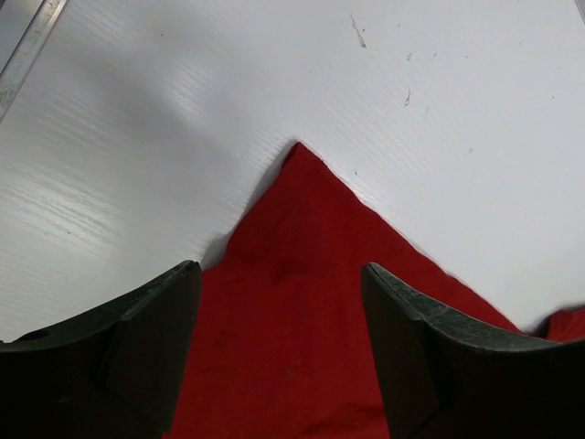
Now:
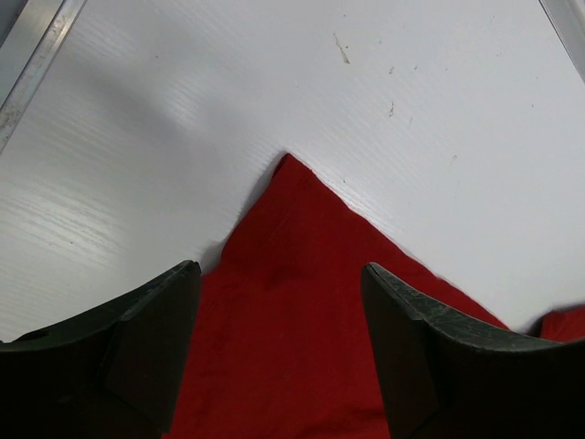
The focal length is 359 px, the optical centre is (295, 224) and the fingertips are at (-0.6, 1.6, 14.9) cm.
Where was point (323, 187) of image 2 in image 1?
[334, 179]
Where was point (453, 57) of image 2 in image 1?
[474, 44]
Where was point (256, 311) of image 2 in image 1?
[261, 307]
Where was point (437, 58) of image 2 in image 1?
[457, 44]
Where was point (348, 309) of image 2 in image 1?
[356, 306]
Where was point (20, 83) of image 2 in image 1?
[14, 60]
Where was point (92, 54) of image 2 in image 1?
[92, 30]
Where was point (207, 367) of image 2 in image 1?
[209, 363]
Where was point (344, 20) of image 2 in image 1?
[361, 0]
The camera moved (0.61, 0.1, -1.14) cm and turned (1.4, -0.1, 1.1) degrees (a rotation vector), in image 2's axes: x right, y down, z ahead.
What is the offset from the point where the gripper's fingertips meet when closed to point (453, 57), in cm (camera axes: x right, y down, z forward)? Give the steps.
Match in image 1: (474, 44)
Lens distortion: small
With the camera's turn undone = (474, 44) rotated by (-1.4, 0.1, -1.1) degrees = (469, 51)
Shift in x = 469 - 453 = 16 px
Pixels from centre = 469 - 295 = 174 px
Depth = (focal length * move right - pixels from centre * move ahead) / shift = (359 * 0.61 - 174 * (-1.14)) / 16 = (218.99 - (-198.36)) / 16 = 417.35 / 16 = 26.1 cm
Right of the camera ~ 11.7 cm
Down from the camera ~ -12.3 cm
Offset = (right, down, depth) - fingertips = (11.7, -12.3, 26.1) - (-0.6, 1.6, 14.9) = (12.3, -13.9, 11.2) cm
Would the fingertips close on that exact spot? no
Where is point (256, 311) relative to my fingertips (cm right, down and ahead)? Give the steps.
Match in image 1: (261, 307)
Lens distortion: small
With the camera's turn undone = (261, 307) rotated by (-1.4, 0.1, -1.1) degrees = (263, 317)
Shift in x = 263 - 256 = 7 px, too small to triangulate
Depth by eye ~ 26.6 cm
Right of the camera = (x - centre x) * depth / focal length = (256 - 295) * 26.6 / 359 = -2.9 cm
Down from the camera = (y - centre y) * depth / focal length = (311 - 224) * 26.6 / 359 = 6.4 cm
Offset = (right, down, depth) - fingertips = (-2.9, 6.4, 26.6) - (-0.6, 1.6, 14.9) = (-2.3, 4.8, 11.7) cm
Would the fingertips close on that exact spot? no
